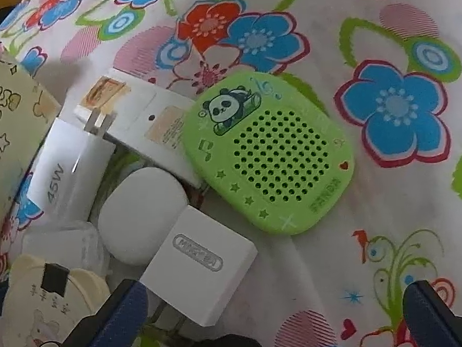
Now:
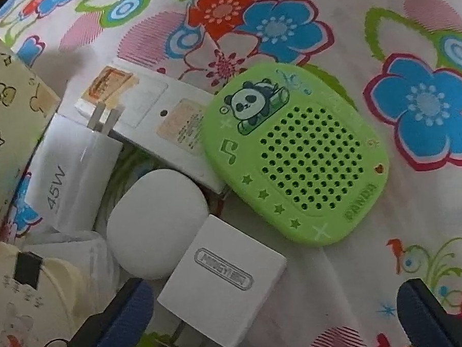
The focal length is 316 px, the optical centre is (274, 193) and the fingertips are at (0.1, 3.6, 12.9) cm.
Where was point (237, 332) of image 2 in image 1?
[209, 309]
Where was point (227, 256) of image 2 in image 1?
[201, 241]
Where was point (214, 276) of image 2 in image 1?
[190, 258]
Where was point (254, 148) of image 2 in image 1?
[227, 147]
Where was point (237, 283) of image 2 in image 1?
[209, 265]
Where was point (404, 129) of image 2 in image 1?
[372, 130]
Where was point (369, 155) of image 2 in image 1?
[334, 152]
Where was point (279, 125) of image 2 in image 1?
[251, 127]
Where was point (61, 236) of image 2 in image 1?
[58, 227]
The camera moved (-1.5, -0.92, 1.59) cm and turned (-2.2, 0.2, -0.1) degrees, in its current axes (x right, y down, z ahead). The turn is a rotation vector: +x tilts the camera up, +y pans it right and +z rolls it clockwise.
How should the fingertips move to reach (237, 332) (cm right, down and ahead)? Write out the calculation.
Match in image 1: (209, 309)
Lens distortion: significant, but it mostly cancels in the depth
Corrected for the turn = (209, 309) rotated by (2.2, -0.2, 0.1) degrees = (209, 295)
Disparity in y = 295 − 332 = -37 px
Pixels from centre = 295 − 193 = 102 px
Depth = (focal length × move down − pixels from centre × move ahead) ÷ disparity = (316 × (-0.92) − 102 × 1.59) ÷ (-37) = (-290.72 − 162.18) ÷ (-37) = -452.9 ÷ (-37) = 12.2 cm
Right of the camera ≈ -1.6 cm
Down from the camera ≈ 5.8 cm
Offset = (right, down, depth) − fingertips = (-1.6, 5.8, 12.2) − (0.1, 3.6, 12.9) = (-1.7, 2.2, -0.7) cm
Between the fingers? no
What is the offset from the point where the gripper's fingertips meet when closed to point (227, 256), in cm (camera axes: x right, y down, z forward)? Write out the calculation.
Match in image 1: (201, 241)
Lens distortion: small
Corrected for the turn = (201, 241) rotated by (2.2, -0.2, 0.1) degrees = (200, 229)
Disparity in x = 200 − 227 = -27 px
Pixels from centre = 200 − 274 = -74 px
Depth = (focal length × move right − pixels from centre × move ahead) ÷ disparity = (316 × (-1.5) − (-74) × 1.59) ÷ (-27) = (-474 − (-117.66)) ÷ (-27) = -356.34 ÷ (-27) = 13.2 cm
Right of the camera = (x − centre x) × depth ÷ focal length = (227 − 274) × 13.2 ÷ 316 = -2.0 cm
Down from the camera = (y − centre y) × depth ÷ focal length = (256 − 193) × 13.2 ÷ 316 = 2.6 cm
Offset = (right, down, depth) − fingertips = (-2.0, 2.6, 13.2) − (0.1, 3.6, 12.9) = (-2.1, -1.0, 0.3) cm
Between the fingers? maybe
